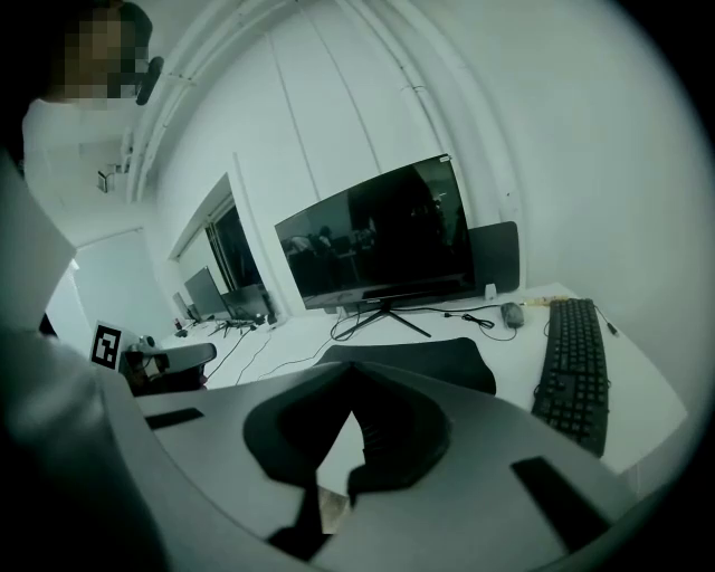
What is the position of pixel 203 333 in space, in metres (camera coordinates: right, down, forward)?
(-1.369, 0.467, 1.193)

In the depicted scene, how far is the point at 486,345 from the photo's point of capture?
0.351m

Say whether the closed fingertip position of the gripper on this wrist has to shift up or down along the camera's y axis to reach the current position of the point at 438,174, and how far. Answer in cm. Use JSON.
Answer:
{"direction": "up", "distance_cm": 32.5}

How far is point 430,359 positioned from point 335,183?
76.3 centimetres

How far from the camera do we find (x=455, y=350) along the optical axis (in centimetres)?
37.8

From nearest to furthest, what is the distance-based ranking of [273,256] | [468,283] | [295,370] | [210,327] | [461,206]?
[461,206] → [468,283] → [295,370] → [273,256] → [210,327]

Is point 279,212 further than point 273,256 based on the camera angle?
No

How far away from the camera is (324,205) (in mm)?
507

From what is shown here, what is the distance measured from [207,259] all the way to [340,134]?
190.3cm

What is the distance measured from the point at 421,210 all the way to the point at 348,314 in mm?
530

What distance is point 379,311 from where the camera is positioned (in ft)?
2.187

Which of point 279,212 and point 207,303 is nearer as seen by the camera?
point 279,212

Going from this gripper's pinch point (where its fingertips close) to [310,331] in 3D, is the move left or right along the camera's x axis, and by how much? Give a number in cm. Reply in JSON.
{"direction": "left", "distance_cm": 20.0}

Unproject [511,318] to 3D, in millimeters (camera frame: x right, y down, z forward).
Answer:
(416, 99, 352)

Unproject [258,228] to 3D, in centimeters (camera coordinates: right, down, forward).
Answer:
(-59.7, -33.1, 93.8)

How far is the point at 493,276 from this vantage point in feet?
1.606

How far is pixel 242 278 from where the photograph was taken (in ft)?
4.850

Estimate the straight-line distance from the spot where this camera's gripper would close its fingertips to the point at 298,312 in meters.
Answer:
1.003

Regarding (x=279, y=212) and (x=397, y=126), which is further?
(x=279, y=212)

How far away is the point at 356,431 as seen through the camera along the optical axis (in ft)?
0.865

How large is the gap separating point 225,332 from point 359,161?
137.3 centimetres

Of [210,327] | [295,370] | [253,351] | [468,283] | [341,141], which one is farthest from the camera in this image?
[210,327]

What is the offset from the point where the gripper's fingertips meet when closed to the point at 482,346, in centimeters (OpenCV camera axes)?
(32.8, 11.2, 24.8)

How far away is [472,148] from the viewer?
1.478 feet

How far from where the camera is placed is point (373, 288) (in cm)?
55.1

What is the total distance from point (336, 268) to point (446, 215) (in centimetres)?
37.4

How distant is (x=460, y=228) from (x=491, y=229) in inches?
6.62
